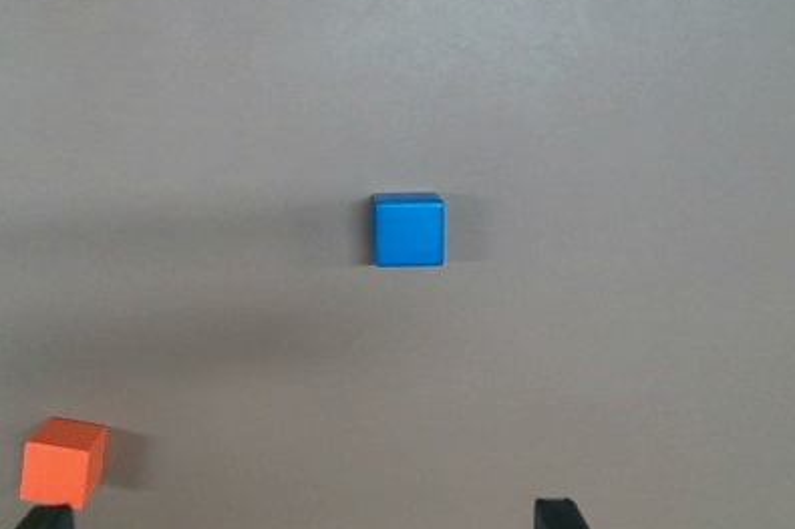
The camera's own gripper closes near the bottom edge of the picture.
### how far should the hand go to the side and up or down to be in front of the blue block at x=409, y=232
Move 2.1 in to the right and 0.4 in up to align with the blue block at x=409, y=232.

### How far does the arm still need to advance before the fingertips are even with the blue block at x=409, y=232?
About 16.0 in, forward only.

